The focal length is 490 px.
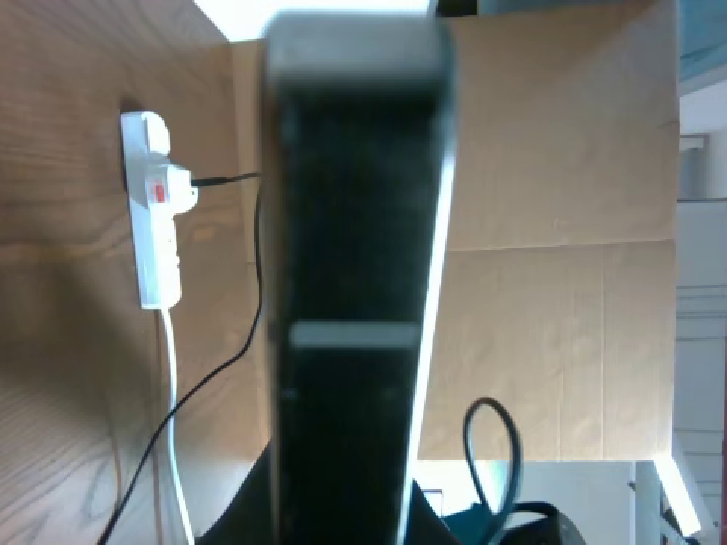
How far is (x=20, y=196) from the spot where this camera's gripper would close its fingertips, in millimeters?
352

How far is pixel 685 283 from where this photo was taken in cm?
334.6

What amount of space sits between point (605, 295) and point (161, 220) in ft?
2.575

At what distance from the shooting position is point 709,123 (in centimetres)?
290.2

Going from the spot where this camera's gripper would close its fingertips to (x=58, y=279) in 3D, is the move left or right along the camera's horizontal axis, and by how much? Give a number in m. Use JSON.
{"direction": "left", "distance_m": 0.238}

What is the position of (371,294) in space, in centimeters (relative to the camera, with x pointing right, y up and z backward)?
(0.1, -0.2, -4.8)

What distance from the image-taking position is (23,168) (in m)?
0.342

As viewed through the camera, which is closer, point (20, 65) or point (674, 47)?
point (20, 65)

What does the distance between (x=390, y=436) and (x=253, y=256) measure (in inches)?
37.64

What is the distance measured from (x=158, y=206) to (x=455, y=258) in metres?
0.590

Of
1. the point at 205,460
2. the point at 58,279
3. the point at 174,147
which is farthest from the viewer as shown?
the point at 205,460

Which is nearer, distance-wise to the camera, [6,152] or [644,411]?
[6,152]

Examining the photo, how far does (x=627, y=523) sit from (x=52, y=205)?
14.907 feet

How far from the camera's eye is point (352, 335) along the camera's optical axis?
0.163ft

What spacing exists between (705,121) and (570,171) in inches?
103.40

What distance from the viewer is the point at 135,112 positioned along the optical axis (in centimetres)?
49.3

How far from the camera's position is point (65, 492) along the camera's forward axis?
37.2cm

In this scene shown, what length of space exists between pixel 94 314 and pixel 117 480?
16.2 cm

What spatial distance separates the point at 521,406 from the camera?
0.960 m

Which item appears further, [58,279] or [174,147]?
[174,147]

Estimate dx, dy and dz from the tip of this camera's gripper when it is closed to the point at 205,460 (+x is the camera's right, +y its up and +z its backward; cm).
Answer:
(-21.7, -23.2, -58.5)

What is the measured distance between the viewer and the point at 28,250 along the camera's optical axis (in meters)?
0.343

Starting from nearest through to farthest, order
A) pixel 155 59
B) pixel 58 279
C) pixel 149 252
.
pixel 58 279
pixel 149 252
pixel 155 59

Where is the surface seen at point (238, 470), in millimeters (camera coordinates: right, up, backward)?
(-217, -341, -835)

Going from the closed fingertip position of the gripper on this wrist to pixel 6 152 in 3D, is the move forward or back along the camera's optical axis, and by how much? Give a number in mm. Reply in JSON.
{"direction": "forward", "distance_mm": 230}

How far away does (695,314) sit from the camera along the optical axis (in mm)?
3360

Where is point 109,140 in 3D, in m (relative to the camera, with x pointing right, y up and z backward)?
(-0.249, 0.130, -0.465)
